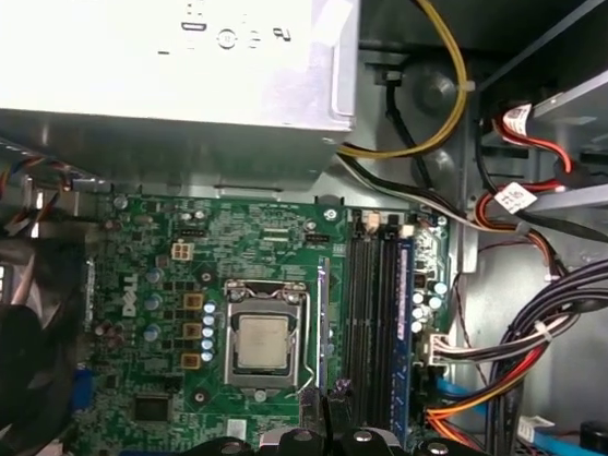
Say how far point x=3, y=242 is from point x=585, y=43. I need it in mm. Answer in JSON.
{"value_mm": 260}
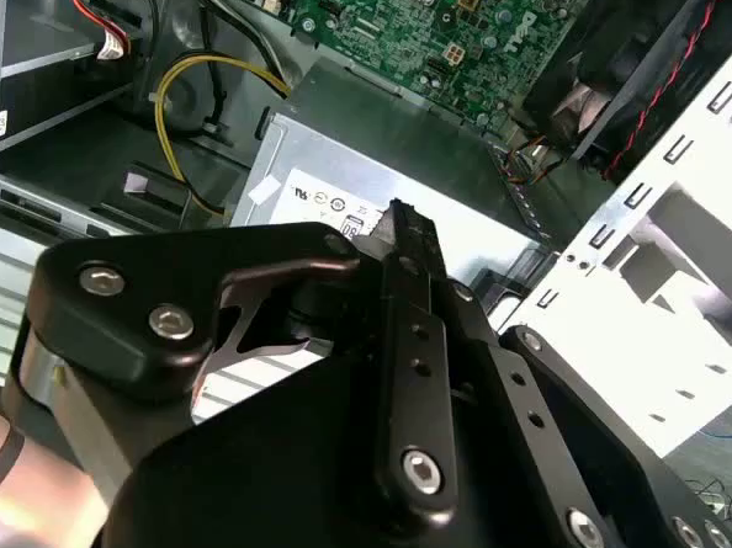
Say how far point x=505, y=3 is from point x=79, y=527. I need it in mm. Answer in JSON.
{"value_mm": 510}
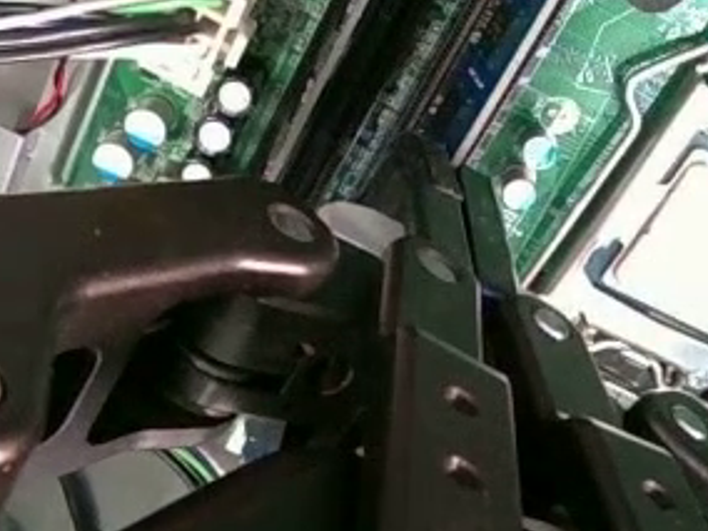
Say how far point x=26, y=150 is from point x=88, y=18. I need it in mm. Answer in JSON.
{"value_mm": 70}
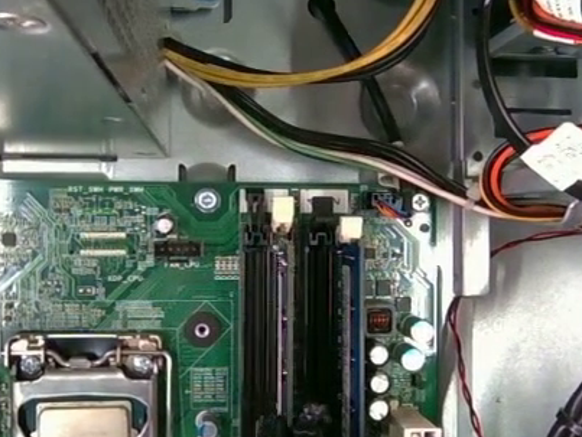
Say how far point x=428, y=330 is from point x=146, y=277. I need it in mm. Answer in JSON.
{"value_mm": 95}
